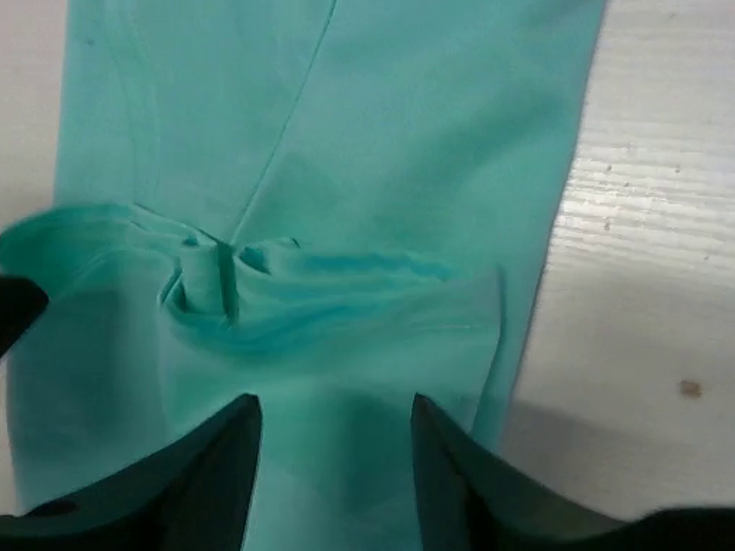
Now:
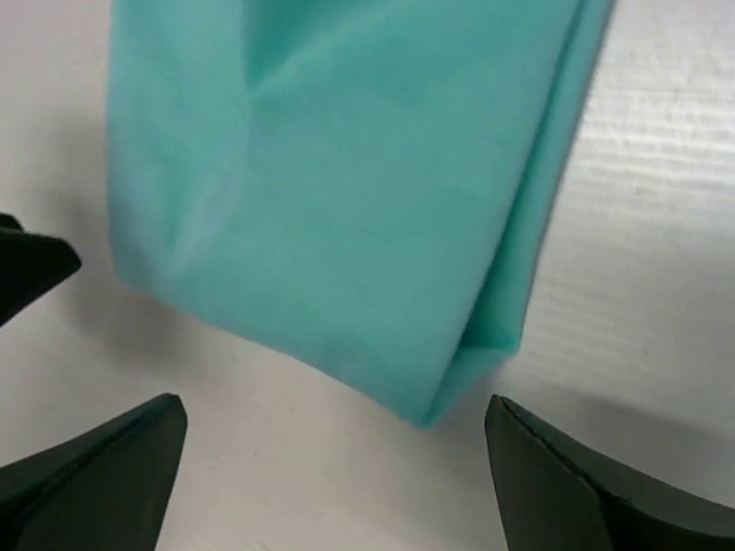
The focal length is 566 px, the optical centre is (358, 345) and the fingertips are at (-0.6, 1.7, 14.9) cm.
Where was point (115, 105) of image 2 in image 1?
[16, 403]
